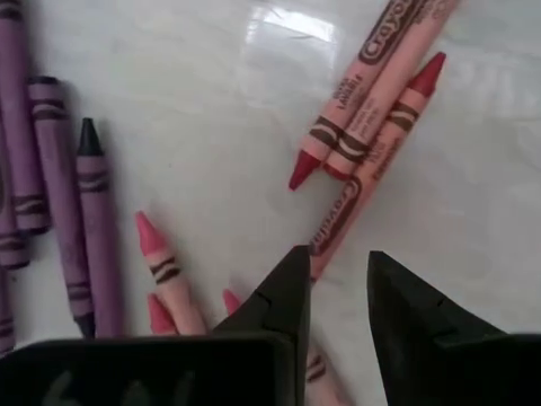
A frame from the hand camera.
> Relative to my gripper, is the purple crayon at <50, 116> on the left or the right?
left
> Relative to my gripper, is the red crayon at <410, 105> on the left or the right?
right
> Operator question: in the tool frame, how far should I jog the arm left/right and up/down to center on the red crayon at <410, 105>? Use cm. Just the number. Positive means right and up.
(2.1, 4.5)
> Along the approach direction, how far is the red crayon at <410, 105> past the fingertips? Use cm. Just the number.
1.5
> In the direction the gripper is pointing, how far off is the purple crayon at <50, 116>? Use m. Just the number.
0.024
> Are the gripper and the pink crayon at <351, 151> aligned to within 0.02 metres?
No.
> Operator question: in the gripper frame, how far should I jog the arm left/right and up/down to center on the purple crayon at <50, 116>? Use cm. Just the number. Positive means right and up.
(-9.3, 4.1)
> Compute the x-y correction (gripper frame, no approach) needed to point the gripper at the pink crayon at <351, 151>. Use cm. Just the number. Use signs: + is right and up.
(0.4, 3.2)
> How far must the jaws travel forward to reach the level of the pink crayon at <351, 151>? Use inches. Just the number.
0.4
